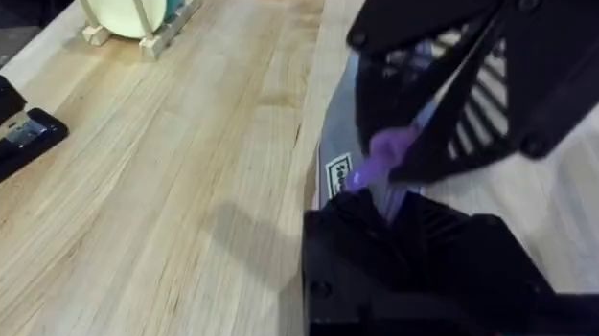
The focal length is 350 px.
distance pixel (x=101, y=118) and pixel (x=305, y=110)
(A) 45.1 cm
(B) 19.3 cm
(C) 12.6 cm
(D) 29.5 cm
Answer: (B) 19.3 cm
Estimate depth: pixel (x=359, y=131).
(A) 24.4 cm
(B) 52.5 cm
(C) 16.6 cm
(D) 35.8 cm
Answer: (C) 16.6 cm
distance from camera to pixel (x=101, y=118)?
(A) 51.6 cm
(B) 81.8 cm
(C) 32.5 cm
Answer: (C) 32.5 cm
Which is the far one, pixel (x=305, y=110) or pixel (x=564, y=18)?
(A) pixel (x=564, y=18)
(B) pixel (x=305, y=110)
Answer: (B) pixel (x=305, y=110)
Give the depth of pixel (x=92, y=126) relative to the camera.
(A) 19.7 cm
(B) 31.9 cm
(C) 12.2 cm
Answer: (B) 31.9 cm
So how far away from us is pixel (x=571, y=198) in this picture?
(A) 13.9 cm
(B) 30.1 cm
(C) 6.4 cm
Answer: (B) 30.1 cm
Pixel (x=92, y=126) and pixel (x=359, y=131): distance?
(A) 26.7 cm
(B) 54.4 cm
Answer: (A) 26.7 cm
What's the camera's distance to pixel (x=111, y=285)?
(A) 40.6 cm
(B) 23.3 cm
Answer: (B) 23.3 cm
